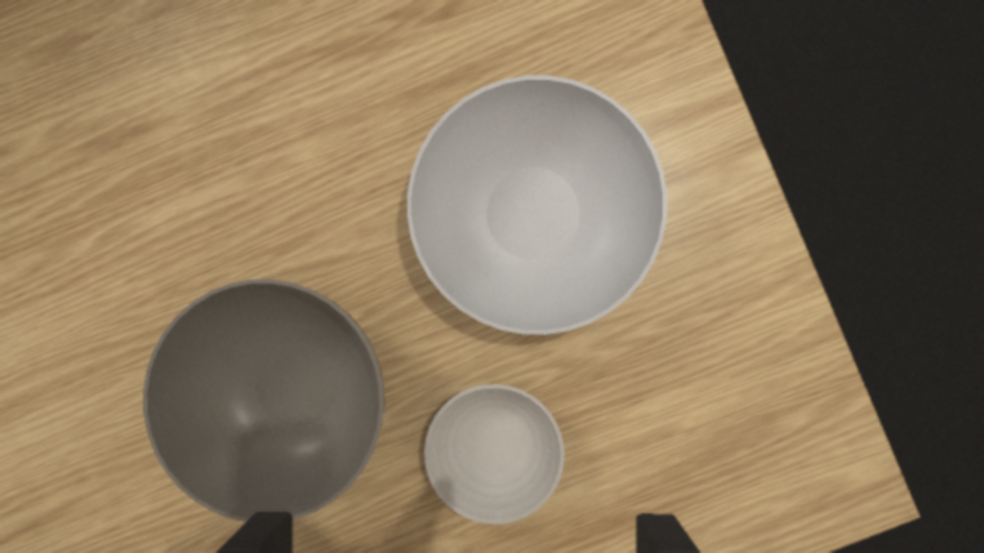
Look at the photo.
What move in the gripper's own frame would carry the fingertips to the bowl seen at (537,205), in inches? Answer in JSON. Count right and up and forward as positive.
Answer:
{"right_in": 1.5, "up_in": 4.9, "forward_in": 11.4}
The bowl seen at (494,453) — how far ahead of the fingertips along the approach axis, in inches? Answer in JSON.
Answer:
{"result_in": 11.3}
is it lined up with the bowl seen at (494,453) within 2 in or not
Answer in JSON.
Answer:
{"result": false}
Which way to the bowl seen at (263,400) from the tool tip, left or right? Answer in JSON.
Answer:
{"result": "left"}
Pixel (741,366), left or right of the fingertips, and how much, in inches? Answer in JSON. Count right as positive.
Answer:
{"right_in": 8.0}
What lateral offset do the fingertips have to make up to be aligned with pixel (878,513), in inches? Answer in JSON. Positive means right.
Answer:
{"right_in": 12.2}
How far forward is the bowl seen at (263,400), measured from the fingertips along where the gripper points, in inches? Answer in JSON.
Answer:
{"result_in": 11.4}
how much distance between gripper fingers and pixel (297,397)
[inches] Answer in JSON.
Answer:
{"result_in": 13.0}
